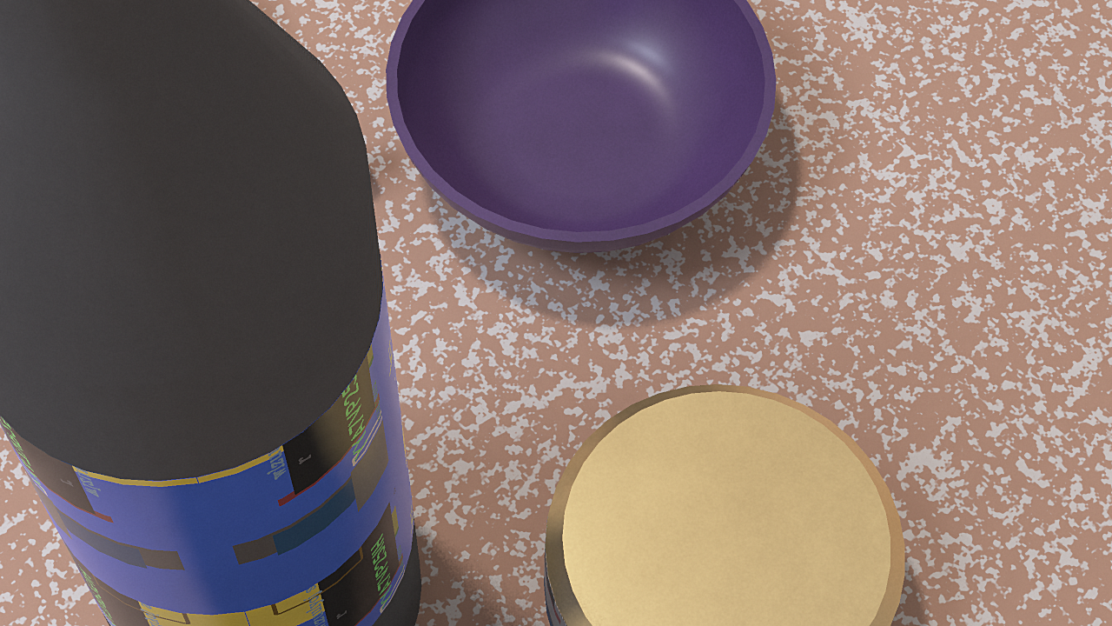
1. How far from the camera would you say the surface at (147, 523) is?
~35.5 centimeters
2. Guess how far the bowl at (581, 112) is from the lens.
~55.3 centimeters
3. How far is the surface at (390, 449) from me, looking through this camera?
~39.4 centimeters
